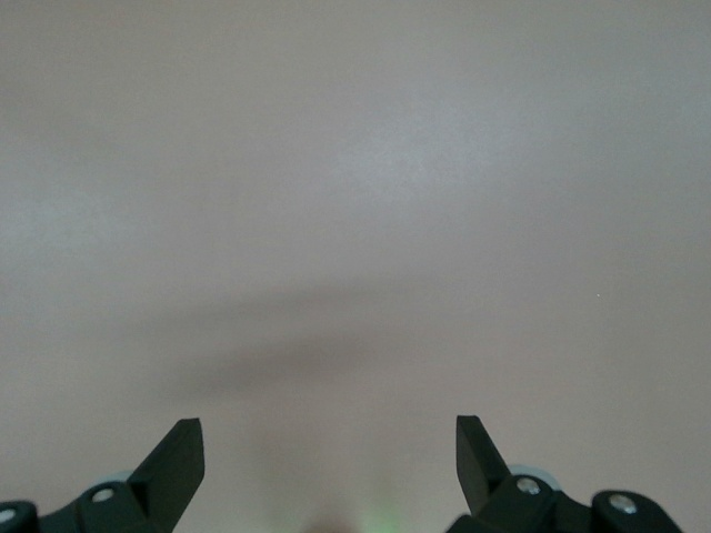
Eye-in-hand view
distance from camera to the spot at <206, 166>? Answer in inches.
Maybe 25.0 inches.

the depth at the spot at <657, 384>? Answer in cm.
Its depth is about 66.4 centimeters.

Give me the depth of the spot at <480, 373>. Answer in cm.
Somewhere near 66.8 centimeters.

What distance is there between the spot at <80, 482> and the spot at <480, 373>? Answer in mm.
About 677 millimeters apart.

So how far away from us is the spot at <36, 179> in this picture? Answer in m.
Roughly 0.640 meters.

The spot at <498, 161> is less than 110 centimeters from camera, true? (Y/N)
Y

